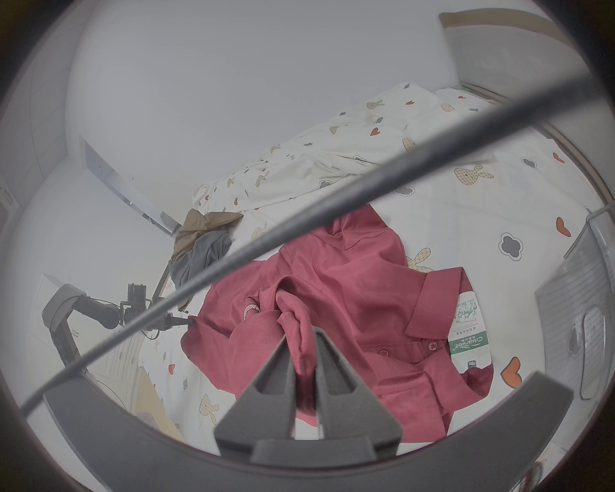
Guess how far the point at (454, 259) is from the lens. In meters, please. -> 0.203 meters
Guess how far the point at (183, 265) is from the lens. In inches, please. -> 22.2 inches
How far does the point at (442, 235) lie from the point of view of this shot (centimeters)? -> 23.3 centimeters
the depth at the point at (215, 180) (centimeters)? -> 116.7 centimeters
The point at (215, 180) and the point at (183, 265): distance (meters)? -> 0.887 meters
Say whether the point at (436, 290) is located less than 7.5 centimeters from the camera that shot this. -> nope
